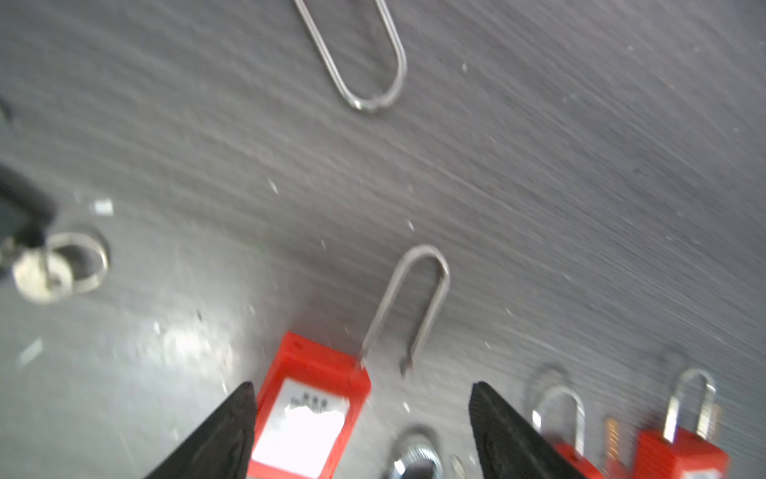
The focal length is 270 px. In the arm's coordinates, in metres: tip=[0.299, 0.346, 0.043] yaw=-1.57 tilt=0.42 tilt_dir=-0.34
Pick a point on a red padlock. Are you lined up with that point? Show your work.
Red padlock: at (674, 454)
Spot straight below the gripper: (357, 371)
Offset right in the image ≈ 0.179 m
Offset up in the image ≈ -0.065 m
Image right, in the arm's axes = (cos(yaw), sin(yaw)) = (cos(-1.57), sin(-1.57)) = (0.001, -1.000)
Image up, in the arm's axes = (-sin(yaw), cos(yaw)) = (1.000, 0.001)
Move = offset right * image right + offset up * image up = 0.179 * (0.001, -1.000) + (-0.065) * (1.000, 0.001) = (-0.065, -0.179) m
New position = tip + move = (0.299, 0.346) + (-0.065, -0.179) = (0.234, 0.167) m
Length of the move = sqrt((-0.065)^2 + (-0.179)^2) = 0.190 m
Lined up (within 0.02 m)? 0.190 >= 0.02, so no
